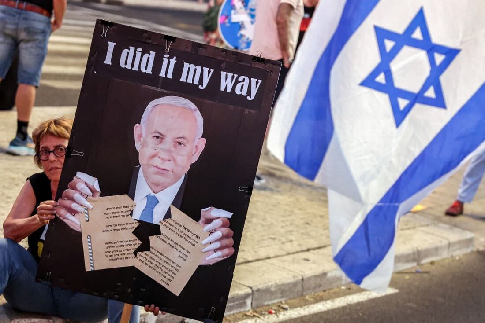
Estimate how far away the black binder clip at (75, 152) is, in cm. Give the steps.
Edge pixels: (66, 148), (84, 156)
Actual size ≈ 7.9 cm
Apparent size = √((84 - 66)² + (156 - 148)²) = 20 px
Focal length ≈ 770 px
Depth = focal length × actual size / apparent size = 770 × 7.9 / 20 = 304.1 cm
